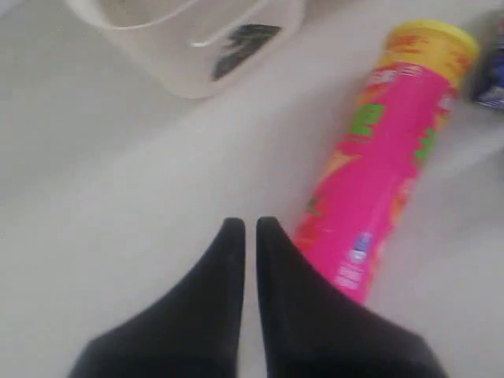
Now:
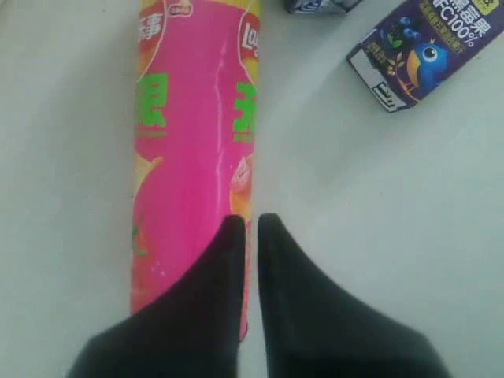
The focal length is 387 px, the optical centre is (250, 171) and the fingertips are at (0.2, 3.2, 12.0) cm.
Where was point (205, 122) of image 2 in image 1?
[397, 143]
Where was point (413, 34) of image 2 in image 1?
out of view
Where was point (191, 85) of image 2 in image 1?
[397, 117]
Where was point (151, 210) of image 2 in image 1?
[334, 189]
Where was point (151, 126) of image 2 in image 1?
[358, 135]
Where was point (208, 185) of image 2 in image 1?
[382, 185]
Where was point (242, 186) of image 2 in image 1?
[403, 196]
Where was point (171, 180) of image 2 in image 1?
[358, 173]
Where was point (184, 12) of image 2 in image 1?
[412, 73]
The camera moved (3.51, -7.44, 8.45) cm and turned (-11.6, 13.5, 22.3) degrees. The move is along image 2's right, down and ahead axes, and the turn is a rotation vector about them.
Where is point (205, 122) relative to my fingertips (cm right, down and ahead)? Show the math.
Same point in image 1: (397, 143)
Lens distortion: small
Without the rotation = (397, 143) rotated by (11.6, -13.5, -22.3) degrees = (270, 30)
Shift in y = 30 - 122 = -92 px
Pixels from centre = 30 - 171 = -141 px
Depth = (focal length * move down - pixels from centre * move ahead) / shift = (387 * (-7.44) - (-141) * 8.45) / (-92) = (-2879.28 - (-1191.45)) / (-92) = -1687.83 / (-92) = 18.3 cm
Right of the camera = (x - centre x) * depth / focal length = (205 - 250) * 18.3 / 387 = -2.1 cm
Down from the camera = (y - centre y) * depth / focal length = (122 - 171) * 18.3 / 387 = -2.3 cm
Offset = (right, down, depth) - fingertips = (-2.1, -2.3, 18.3) - (0.2, 3.2, 12.0) = (-2.3, -5.5, 6.3) cm
Would the fingertips close on that exact spot? no
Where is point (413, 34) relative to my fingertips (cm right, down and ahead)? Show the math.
Same point in image 1: out of view, so can't triangulate
Estimated depth: about 22.8 cm
Right of the camera = (x - centre x) * depth / focal length = (413 - 250) * 22.8 / 387 = 9.6 cm
Down from the camera = (y - centre y) * depth / focal length = (34 - 171) * 22.8 / 387 = -8.1 cm
Offset = (right, down, depth) - fingertips = (9.6, -8.1, 22.8) - (0.2, 3.2, 12.0) = (9.4, -11.3, 10.8) cm
Would the fingertips close on that exact spot? no
